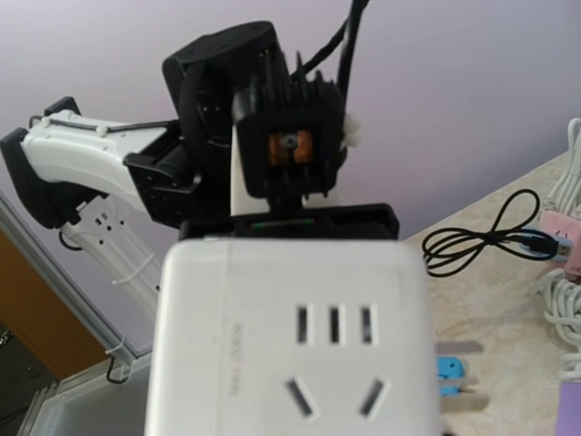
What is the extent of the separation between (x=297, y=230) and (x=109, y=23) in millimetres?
560

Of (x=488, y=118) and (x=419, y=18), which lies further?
(x=488, y=118)

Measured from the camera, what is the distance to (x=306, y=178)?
0.167 m

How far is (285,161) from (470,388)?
41.8 centimetres

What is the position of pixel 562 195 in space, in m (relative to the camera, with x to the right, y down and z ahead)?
(0.345, -0.028, 0.526)

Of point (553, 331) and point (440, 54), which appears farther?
point (440, 54)

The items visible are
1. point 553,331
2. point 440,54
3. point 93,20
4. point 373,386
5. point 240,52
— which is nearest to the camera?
point 373,386

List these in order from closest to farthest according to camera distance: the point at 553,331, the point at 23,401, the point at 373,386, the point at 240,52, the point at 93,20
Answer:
the point at 373,386 < the point at 240,52 < the point at 553,331 < the point at 93,20 < the point at 23,401

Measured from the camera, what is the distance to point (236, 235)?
0.197 m

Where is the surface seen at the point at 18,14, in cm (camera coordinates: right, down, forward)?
(-38.9, -29.6, 58.5)

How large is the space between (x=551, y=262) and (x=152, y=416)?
0.592 meters

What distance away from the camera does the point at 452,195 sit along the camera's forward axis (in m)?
0.772

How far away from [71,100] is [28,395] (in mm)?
2975

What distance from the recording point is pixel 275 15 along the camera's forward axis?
62.7cm

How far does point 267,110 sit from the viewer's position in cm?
13.6

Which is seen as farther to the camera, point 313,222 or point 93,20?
point 93,20

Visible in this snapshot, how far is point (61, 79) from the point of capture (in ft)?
2.076

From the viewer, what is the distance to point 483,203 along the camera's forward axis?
2.359 ft

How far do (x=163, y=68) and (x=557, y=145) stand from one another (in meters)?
0.749

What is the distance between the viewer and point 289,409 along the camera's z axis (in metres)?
0.078

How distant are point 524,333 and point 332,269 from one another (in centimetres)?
48.4

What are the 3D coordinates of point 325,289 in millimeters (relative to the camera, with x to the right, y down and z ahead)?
(8, 14, 91)

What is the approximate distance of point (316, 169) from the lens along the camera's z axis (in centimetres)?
16.6
